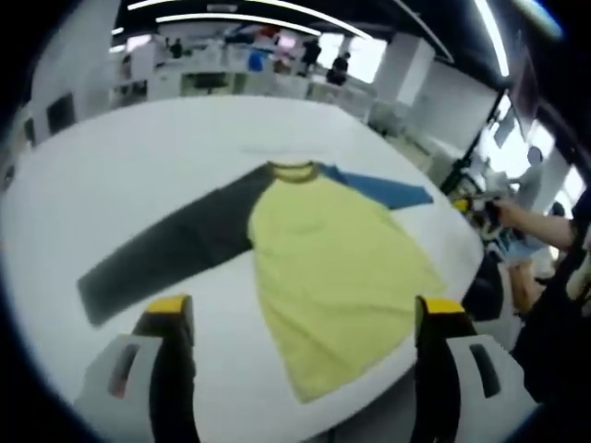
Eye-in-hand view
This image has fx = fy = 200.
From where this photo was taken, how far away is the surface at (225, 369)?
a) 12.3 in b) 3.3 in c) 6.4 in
c) 6.4 in
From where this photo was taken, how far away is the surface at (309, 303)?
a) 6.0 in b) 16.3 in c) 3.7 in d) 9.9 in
d) 9.9 in
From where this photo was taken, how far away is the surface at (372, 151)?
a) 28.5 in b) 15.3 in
a) 28.5 in
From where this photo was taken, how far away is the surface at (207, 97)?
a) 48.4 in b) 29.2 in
b) 29.2 in
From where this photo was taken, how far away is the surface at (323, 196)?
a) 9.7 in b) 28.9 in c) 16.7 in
c) 16.7 in
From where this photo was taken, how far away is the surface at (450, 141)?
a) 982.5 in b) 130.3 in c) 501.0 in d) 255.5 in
b) 130.3 in
